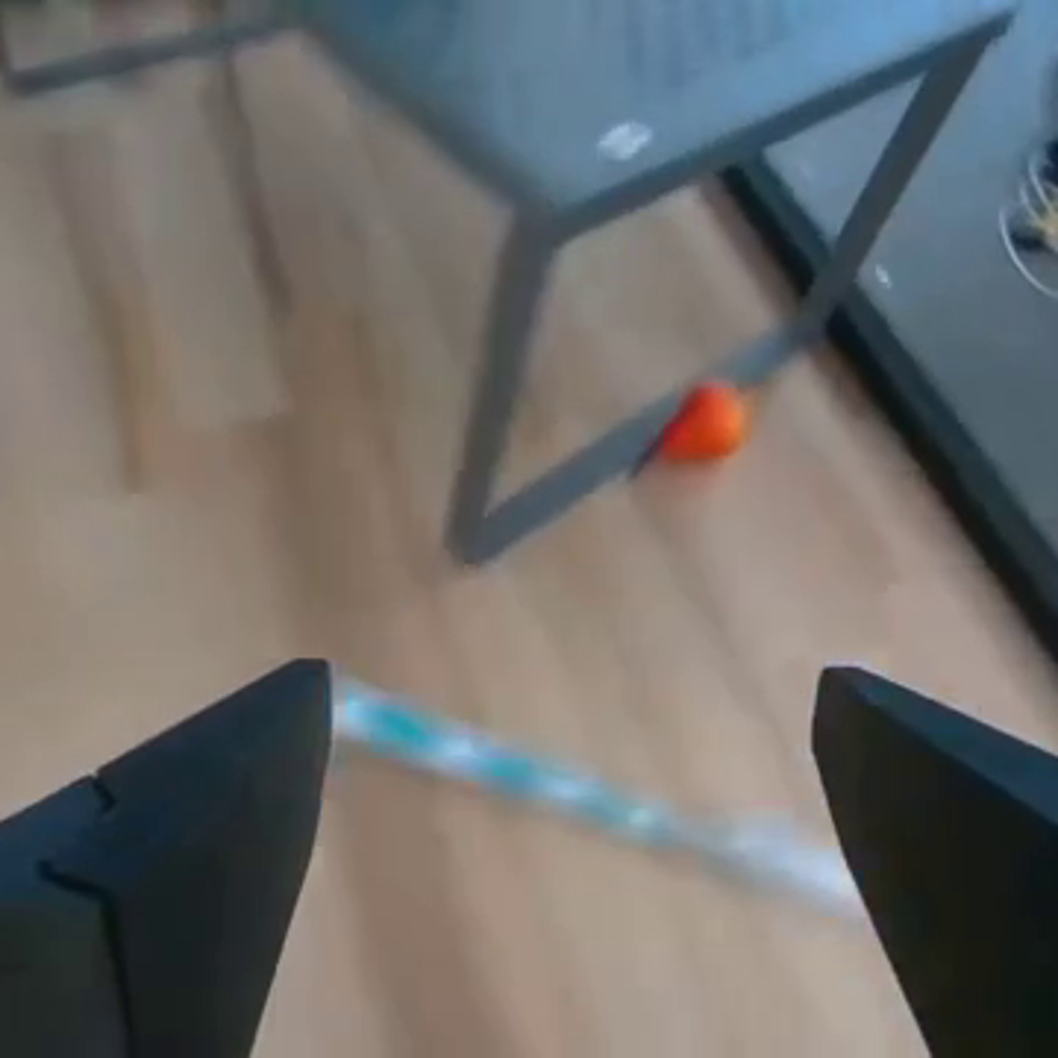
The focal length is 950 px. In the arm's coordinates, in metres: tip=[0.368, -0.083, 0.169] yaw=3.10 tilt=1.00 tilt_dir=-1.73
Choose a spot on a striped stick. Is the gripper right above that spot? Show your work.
Striped stick: pixel (586, 797)
Where the gripper would land: (417, 993)
Gap right in the picture ~ 0.048 m
Gap up in the picture ~ 0.056 m
Picture right, in the arm's axes = (cos(yaw), sin(yaw)) = (cos(3.10), sin(3.10)) = (-0.999, 0.042)
Picture up, in the arm's axes = (-sin(yaw), cos(yaw)) = (-0.042, -0.999)
Move = gap right * picture right + gap up * picture up = 0.048 * (-0.999, 0.042) + 0.056 * (-0.042, -0.999) = (-0.050, -0.054) m
Target = tip + move = (0.368, -0.083) + (-0.050, -0.054) = (0.318, -0.137) m
Length of the move = sqrt((-0.050)**2 + (-0.054)**2) = 0.074 m
Lined up (within 0.02 m)? 0.074 >= 0.02, so no
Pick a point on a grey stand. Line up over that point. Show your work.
Grey stand: pixel (745, 89)
Where the gripper would land: (417, 993)
Gap right in the picture ~ 0.059 m
Gap up in the picture ~ 0.196 m
Picture right, in the arm's axes = (cos(yaw), sin(yaw)) = (cos(3.10), sin(3.10)) = (-0.999, 0.042)
Picture up, in the arm's axes = (-sin(yaw), cos(yaw)) = (-0.042, -0.999)
Move = gap right * picture right + gap up * picture up = 0.059 * (-0.999, 0.042) + 0.196 * (-0.042, -0.999) = (-0.067, -0.193) m
Target = tip + move = (0.368, -0.083) + (-0.067, -0.193) = (0.301, -0.276) m
Length of the move = sqrt((-0.067)**2 + (-0.193)**2) = 0.204 m
Lined up before moving (within 0.02 m)? 0.204 >= 0.02, so no
